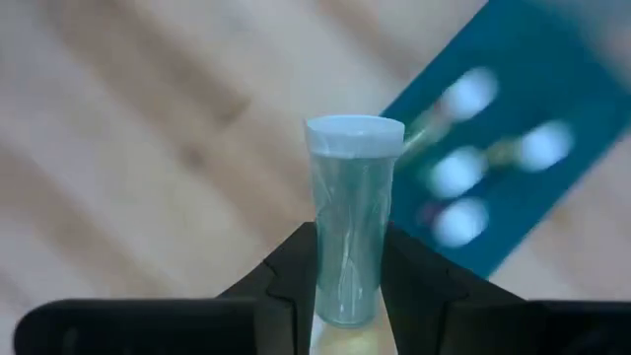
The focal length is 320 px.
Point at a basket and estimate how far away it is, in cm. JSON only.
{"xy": [513, 117], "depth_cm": 26.6}
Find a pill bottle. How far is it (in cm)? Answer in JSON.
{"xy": [352, 227], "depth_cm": 9.5}
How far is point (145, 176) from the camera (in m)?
0.275
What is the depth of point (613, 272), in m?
0.275
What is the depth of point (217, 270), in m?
0.275
